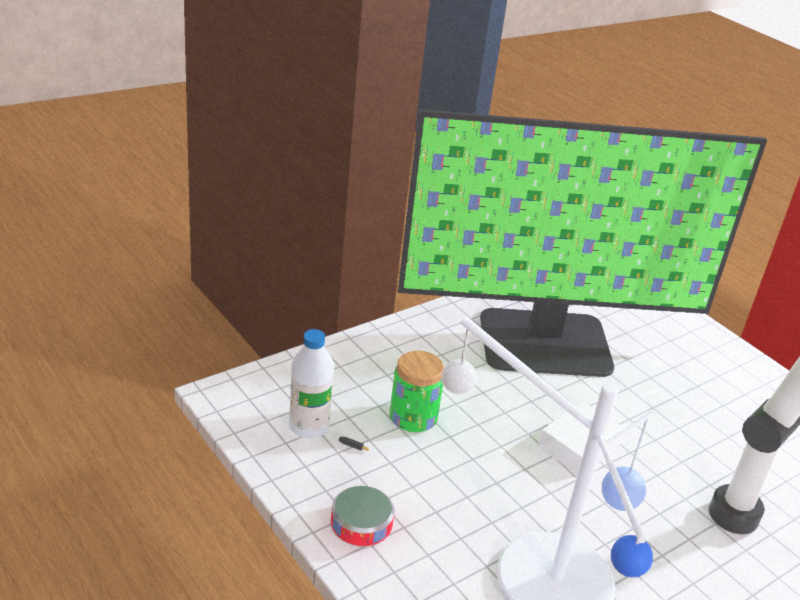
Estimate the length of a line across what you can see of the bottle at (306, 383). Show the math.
True size ≈ 5.8 cm
Edges: (291, 382), (331, 385)
Size in pixels = √((331 - 291)² + (385 - 382)²) = 40 px
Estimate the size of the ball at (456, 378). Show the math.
True size ≈ 4.1 cm
Edges: (446, 389), (470, 365)
Size in pixels = √((470 - 446)² + (389 - 365)²) = 34 px
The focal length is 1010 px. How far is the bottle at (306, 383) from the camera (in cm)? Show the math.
Distance = focal length × true size / size in pixels = 1010 × 5.8 / 40 = 146.4 cm
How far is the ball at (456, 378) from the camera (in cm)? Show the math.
Distance = focal length × true size / size in pixels = 1010 × 4.1 / 34 = 121.8 cm
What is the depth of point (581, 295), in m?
1.692
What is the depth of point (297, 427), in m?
1.499
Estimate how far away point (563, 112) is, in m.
4.739
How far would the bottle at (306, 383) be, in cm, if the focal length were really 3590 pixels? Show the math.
Distance = focal length × true size / size in pixels = 3590 × 5.8 / 40 = 520.5 cm
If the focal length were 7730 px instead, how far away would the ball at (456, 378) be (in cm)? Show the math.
Distance = focal length × true size / size in pixels = 7730 × 4.1 / 34 = 932.1 cm
